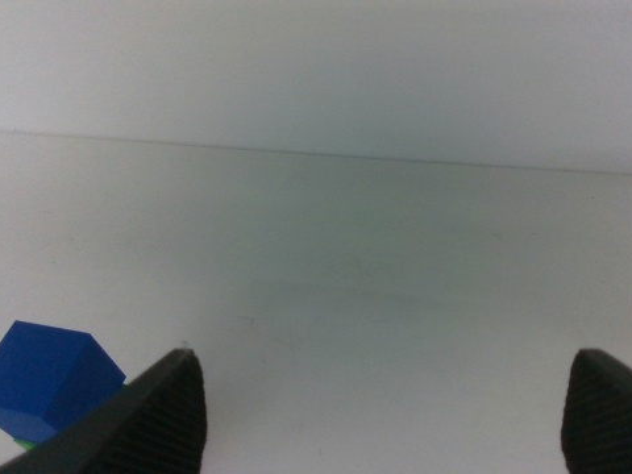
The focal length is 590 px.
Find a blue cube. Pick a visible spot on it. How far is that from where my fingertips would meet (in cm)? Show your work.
Where the fingertips would meet: at (380, 400), depth ≈ 11.9 cm
Blue cube: at (50, 375), depth ≈ 32.0 cm
Forward = object depth - fingertip depth = 32.0 - 11.9 = 20.1 cm
Right of the fingertips ≈ -16.4 cm
Down from the fingertips ≈ 4.1 cm
Straight-line distance = √(forward² + right² + down²) = √(20.1² + (-16.4)² + 4.1²) = 26.3 cm
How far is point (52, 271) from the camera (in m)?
0.574
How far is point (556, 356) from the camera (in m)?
0.456
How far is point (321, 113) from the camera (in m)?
0.605
